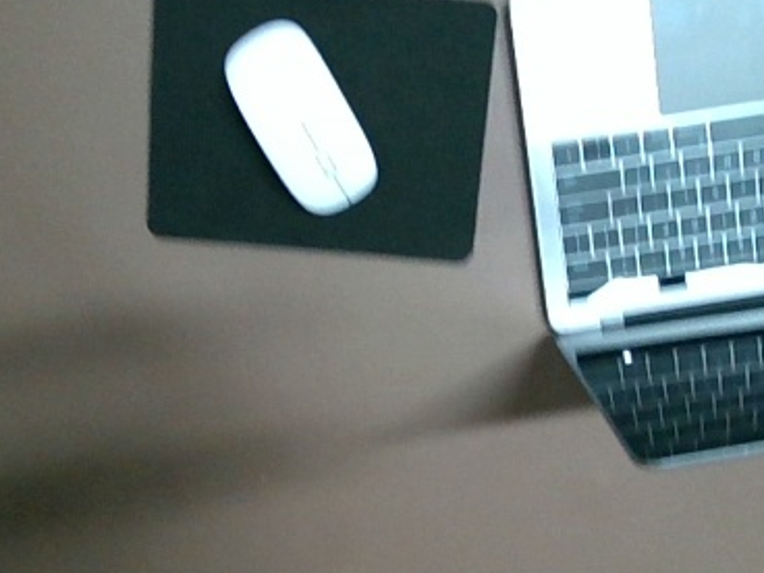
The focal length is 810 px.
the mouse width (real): 0.058 m
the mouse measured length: 0.117 m
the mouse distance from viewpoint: 0.474 m
